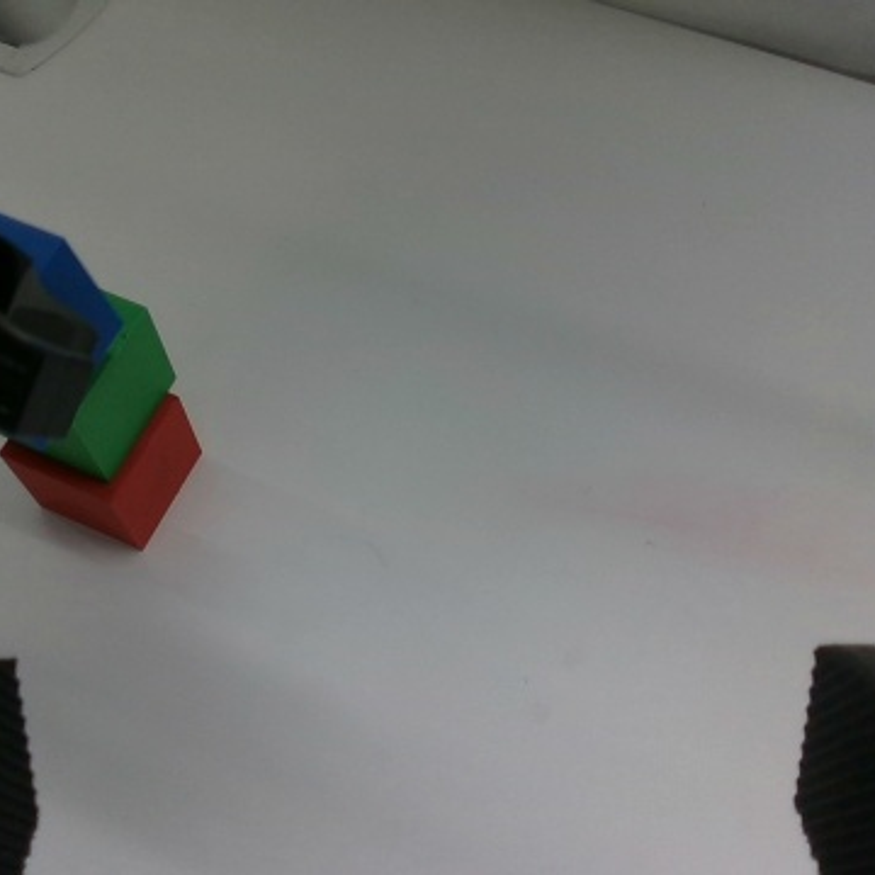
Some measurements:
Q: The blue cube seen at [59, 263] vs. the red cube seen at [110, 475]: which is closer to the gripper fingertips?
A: the blue cube
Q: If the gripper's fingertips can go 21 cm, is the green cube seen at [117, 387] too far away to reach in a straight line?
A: yes
